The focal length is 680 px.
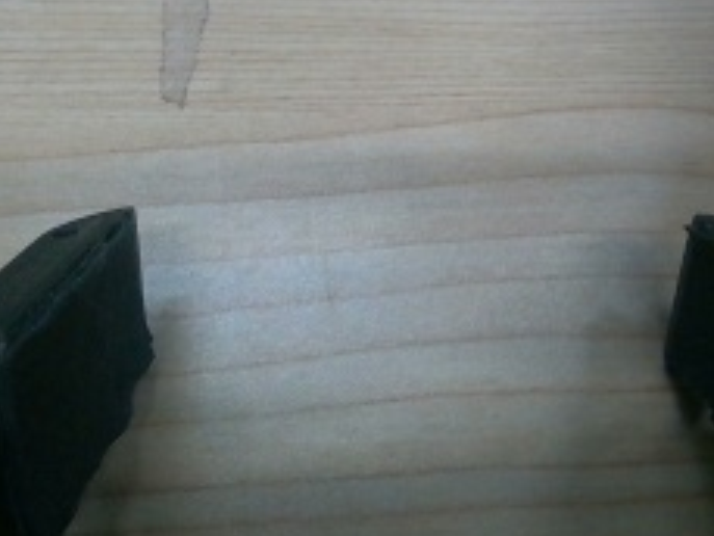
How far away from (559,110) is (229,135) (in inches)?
2.35

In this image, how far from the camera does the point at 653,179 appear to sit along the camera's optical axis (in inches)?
4.61

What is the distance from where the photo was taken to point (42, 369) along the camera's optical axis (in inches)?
2.56

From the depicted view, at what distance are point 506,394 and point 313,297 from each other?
0.106 feet

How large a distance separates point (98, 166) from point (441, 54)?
0.216 ft

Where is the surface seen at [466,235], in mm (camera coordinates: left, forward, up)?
(-18, 111, 5)

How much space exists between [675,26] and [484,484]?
9.7cm

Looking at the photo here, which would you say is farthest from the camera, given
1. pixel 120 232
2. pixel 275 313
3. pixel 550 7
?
pixel 550 7

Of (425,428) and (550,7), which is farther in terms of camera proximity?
(550,7)

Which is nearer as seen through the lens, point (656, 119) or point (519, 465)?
point (519, 465)

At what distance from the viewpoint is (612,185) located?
11.6cm

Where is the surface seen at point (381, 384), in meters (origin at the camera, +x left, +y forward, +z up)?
(-0.004, 0.101, -0.017)

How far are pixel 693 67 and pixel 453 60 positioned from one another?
1.81 inches

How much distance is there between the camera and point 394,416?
9.9 cm

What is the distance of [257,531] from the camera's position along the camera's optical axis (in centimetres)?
9.3

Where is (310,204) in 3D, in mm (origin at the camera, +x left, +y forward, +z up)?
(8, 113, 11)

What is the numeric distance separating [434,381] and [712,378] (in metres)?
0.037

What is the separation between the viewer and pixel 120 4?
0.130m

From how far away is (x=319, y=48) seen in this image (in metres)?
0.127

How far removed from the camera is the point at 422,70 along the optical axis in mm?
125

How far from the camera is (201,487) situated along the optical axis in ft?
0.310

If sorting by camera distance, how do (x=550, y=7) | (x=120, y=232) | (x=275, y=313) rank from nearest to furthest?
(x=120, y=232), (x=275, y=313), (x=550, y=7)

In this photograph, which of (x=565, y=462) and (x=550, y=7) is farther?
(x=550, y=7)
